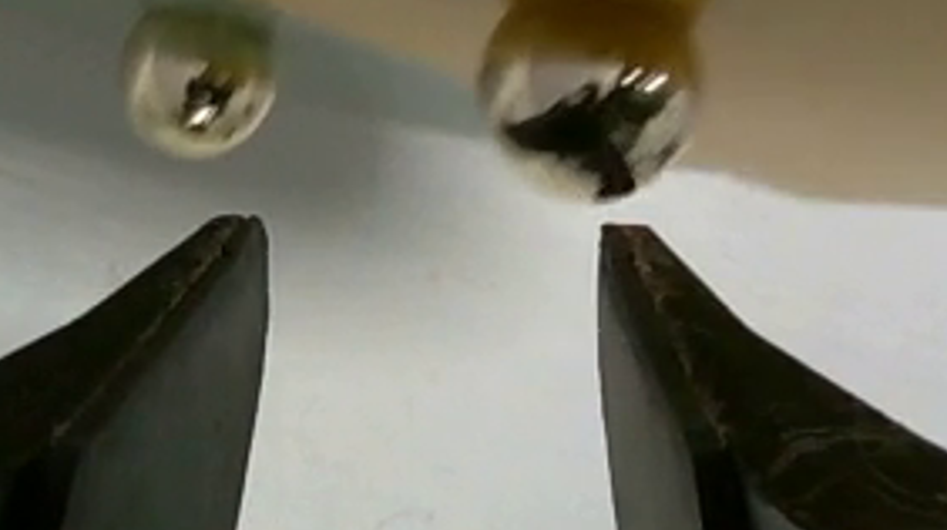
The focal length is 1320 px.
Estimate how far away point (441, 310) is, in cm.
30.3
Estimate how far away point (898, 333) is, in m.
0.442
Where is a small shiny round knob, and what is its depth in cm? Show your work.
Location: (199, 75)
Edges: (125, 83), (273, 83)
Size in pixels = 273 − 125 = 148 px
Real size ≈ 2.1 cm
Distance from the camera = focal length × real size / size in pixels = 1320 × 2.1 / 148 = 18.7 cm
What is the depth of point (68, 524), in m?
0.083
